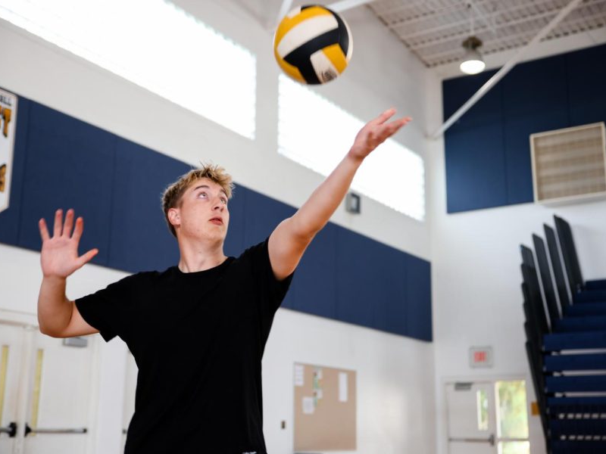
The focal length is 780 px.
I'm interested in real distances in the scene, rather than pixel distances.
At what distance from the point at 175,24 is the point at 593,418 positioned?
7.09 meters

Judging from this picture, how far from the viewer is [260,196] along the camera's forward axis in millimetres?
9573

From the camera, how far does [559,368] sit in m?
10.2

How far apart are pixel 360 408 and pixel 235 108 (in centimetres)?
464

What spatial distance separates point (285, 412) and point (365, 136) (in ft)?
25.2

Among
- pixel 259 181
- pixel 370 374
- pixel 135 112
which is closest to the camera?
pixel 135 112

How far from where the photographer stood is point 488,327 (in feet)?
41.7

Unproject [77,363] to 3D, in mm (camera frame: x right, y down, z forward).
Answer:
(-2047, 1242, 7053)

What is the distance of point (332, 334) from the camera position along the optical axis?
10.7m

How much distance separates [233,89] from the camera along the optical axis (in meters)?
9.36

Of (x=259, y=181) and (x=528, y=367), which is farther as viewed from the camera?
(x=528, y=367)

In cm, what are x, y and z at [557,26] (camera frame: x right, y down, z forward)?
(419, -330, 1275)

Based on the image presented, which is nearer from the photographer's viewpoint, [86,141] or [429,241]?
[86,141]

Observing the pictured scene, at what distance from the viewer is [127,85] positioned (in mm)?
7806

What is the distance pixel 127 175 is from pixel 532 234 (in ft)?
22.9

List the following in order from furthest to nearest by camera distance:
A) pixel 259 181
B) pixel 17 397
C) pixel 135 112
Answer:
pixel 259 181
pixel 135 112
pixel 17 397

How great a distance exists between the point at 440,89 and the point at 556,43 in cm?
220

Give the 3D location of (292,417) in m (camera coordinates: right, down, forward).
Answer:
(-0.13, 2.36, 9.60)

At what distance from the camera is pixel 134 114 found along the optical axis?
7860 millimetres

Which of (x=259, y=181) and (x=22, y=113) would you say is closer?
(x=22, y=113)

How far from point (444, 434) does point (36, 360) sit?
803 cm

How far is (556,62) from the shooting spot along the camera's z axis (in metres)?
13.0

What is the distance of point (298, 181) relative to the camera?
33.9ft
